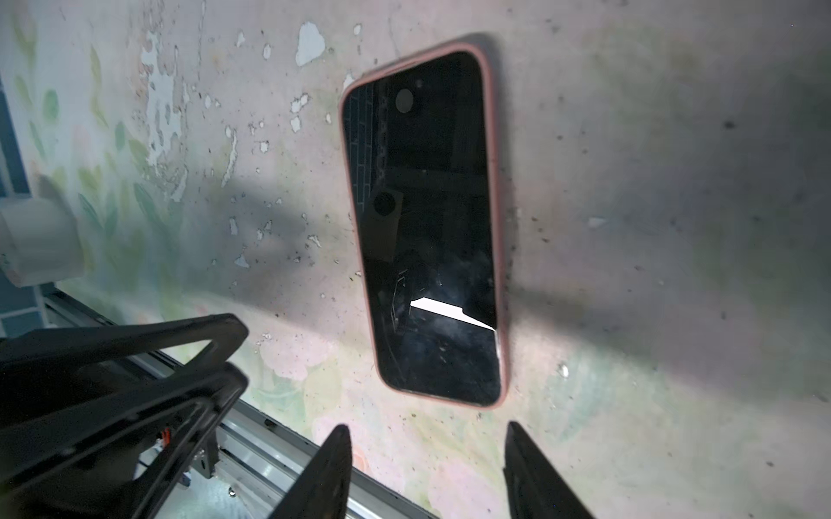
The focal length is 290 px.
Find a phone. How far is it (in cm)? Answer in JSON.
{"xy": [427, 225], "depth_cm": 13.6}
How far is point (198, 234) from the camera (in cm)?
23.3
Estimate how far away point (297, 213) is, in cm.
18.3
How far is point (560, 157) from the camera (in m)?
0.116
